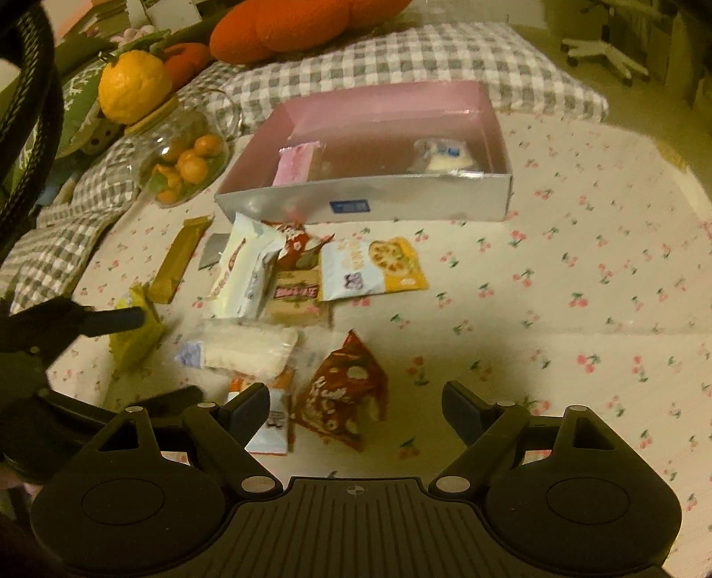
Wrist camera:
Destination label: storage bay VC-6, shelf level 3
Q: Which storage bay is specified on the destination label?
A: Storage bay VC-6.
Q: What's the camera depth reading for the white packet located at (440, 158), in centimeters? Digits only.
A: 22.6
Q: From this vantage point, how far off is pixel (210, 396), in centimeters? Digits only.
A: 22.1
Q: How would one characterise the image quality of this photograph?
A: The image is somewhat soft and grainy, with a yellowish tint.
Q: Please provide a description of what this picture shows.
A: A dark gripper is positioned over a table with a floral cloth, on which assorted wrapped packets lie in front of an open box, with a glass jar of orange fruit nearby.
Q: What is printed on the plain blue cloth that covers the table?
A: The cloth is not plain blue; it is pale, with a pattern of small red cherry-like motifs.
